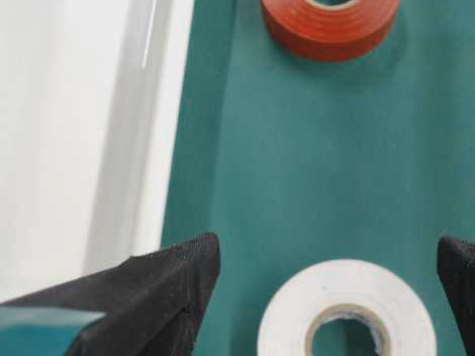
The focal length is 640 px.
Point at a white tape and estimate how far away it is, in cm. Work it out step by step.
Position in the image: (348, 288)
Opposite edges: (257, 349), (436, 349)
Size in the image = 436 − 257 = 179 px
True size ≈ 7.6 cm
Distance from the camera = focal length × true size / size in the image = 640 × 7.6 / 179 = 27.2 cm
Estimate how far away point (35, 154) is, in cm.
30.8
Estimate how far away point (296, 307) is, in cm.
27.6
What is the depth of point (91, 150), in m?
0.311
